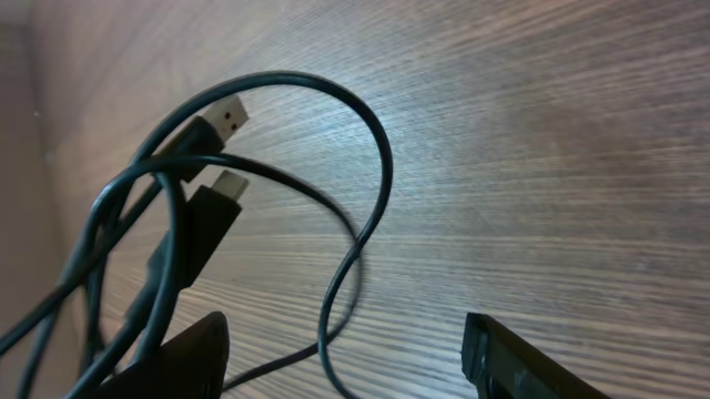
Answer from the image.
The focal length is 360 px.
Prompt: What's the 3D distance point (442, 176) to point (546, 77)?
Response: The distance is about 6.1 centimetres.

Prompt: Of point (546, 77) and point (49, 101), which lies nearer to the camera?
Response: Should be point (546, 77).

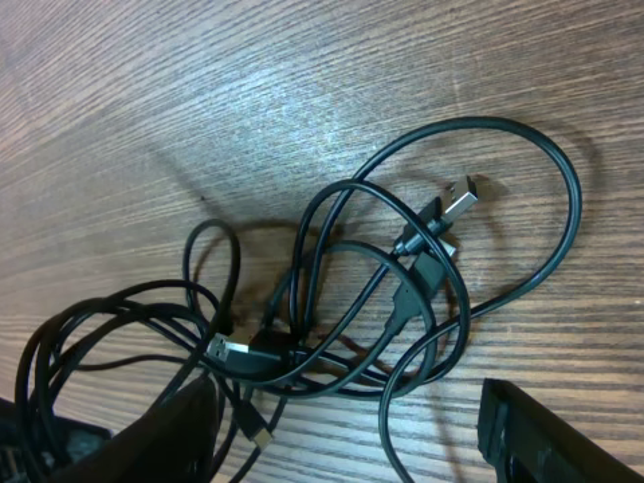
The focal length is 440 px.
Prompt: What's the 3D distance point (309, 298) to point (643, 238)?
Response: The distance is about 12.1 centimetres.

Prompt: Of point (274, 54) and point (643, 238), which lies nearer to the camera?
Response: Should be point (643, 238).

